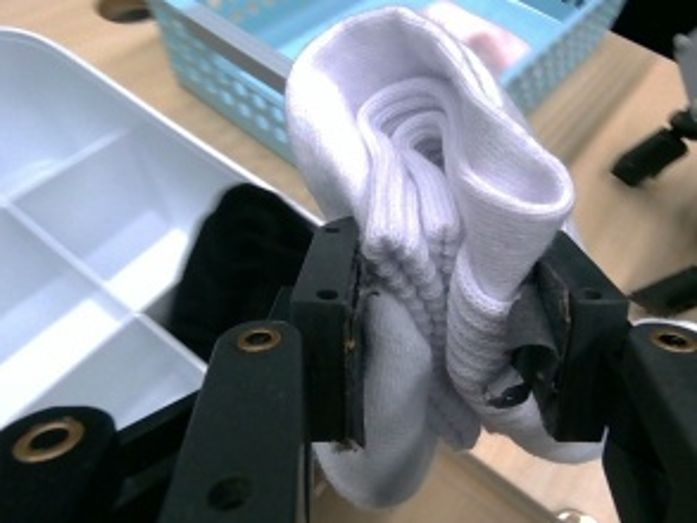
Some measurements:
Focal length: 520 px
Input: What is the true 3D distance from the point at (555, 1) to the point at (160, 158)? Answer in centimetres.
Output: 34.6 cm
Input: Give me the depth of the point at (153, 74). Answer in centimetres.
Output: 35.8 cm
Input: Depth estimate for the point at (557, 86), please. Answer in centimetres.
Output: 37.0 cm
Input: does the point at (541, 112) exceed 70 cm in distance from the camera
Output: no
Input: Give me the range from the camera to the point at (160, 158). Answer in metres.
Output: 0.244 m
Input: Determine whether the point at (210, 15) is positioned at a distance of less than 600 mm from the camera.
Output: yes
